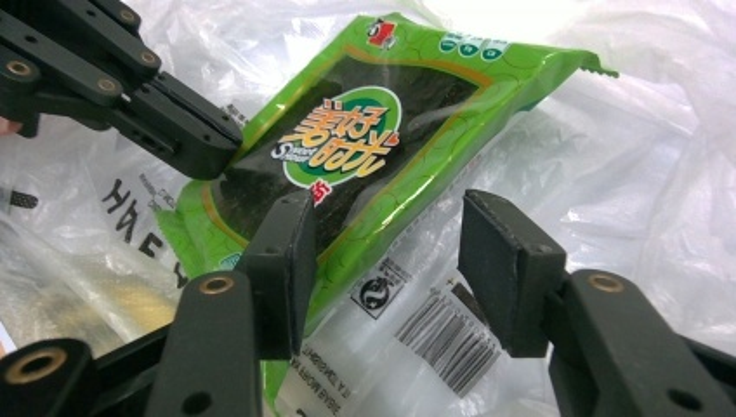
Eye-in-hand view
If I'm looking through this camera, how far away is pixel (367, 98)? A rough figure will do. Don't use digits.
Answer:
fifteen centimetres
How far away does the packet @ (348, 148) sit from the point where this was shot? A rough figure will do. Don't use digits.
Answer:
fourteen centimetres
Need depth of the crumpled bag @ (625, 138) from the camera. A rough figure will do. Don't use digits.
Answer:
fourteen centimetres
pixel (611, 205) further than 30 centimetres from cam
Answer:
nope
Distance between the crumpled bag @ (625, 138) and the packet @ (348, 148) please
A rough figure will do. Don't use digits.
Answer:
eleven centimetres
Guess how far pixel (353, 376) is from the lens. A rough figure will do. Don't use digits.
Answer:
fourteen centimetres
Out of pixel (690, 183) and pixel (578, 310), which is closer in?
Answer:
pixel (578, 310)
